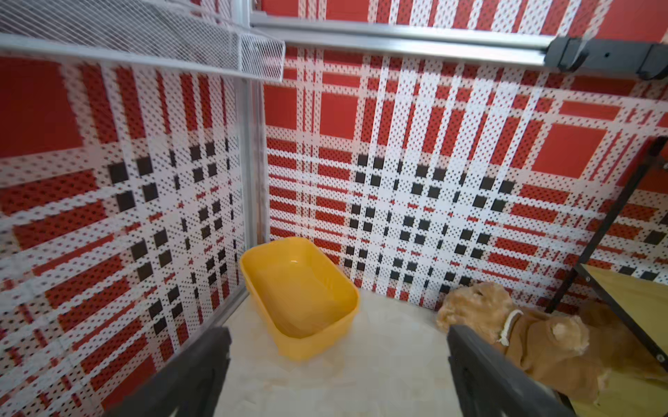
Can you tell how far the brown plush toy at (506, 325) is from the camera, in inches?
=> It's about 14.4 inches away.
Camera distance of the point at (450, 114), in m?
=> That's 0.378 metres.
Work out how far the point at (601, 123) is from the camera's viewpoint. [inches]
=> 12.9 inches.
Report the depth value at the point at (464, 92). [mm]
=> The depth is 360 millimetres.
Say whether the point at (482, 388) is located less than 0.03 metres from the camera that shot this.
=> no
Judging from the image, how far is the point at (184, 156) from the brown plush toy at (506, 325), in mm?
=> Straight line: 551 millimetres.
